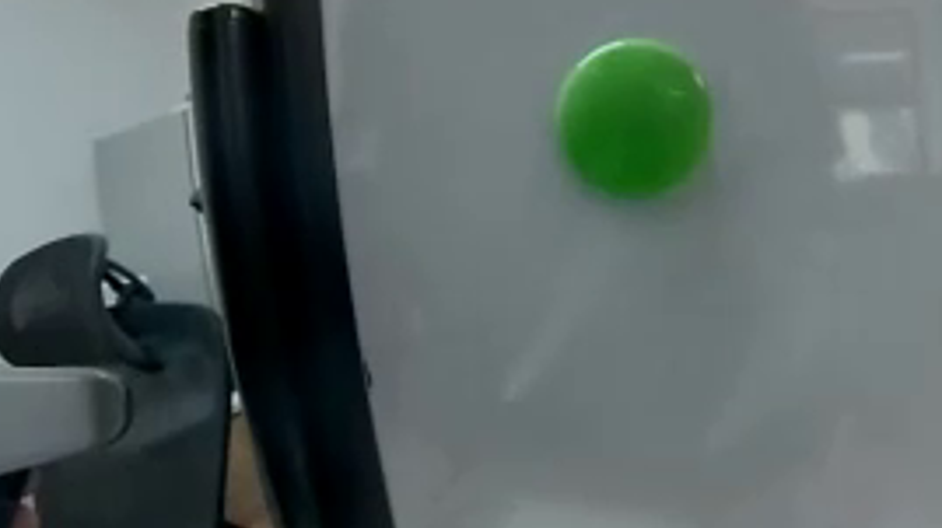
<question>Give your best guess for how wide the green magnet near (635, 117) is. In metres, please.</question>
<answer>0.033 metres</answer>
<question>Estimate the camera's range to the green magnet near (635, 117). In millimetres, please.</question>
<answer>104 millimetres</answer>
